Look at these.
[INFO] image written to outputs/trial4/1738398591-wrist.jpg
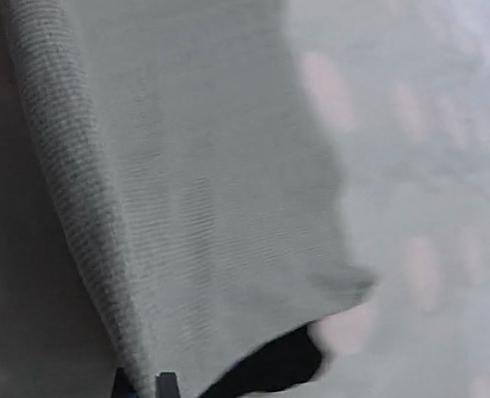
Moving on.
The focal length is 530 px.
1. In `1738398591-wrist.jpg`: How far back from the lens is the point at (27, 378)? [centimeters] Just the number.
18.0
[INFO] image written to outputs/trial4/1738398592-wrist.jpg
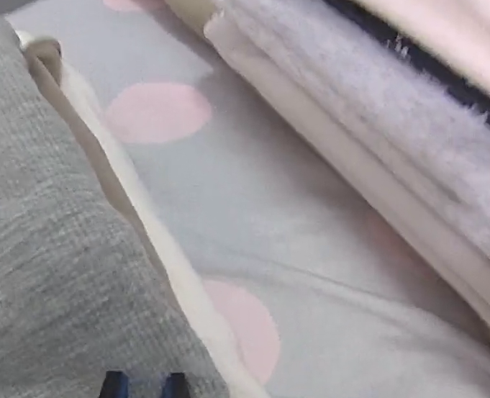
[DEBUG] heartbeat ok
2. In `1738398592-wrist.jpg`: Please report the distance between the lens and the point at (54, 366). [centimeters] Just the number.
14.5
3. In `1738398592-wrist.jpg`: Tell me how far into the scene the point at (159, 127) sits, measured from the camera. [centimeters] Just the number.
34.5
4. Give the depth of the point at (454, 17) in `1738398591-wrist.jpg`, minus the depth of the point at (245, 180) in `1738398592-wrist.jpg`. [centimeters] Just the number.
47.3
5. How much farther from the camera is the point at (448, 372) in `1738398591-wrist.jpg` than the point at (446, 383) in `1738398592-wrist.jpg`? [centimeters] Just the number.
19.9
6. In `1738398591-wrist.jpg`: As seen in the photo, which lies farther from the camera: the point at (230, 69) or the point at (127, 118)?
point at (230, 69)
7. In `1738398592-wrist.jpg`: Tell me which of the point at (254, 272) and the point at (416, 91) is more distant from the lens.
point at (254, 272)
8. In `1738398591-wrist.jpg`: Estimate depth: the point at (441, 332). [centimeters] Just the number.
44.3
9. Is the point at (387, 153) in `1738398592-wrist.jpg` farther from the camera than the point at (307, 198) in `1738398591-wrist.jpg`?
Nope.
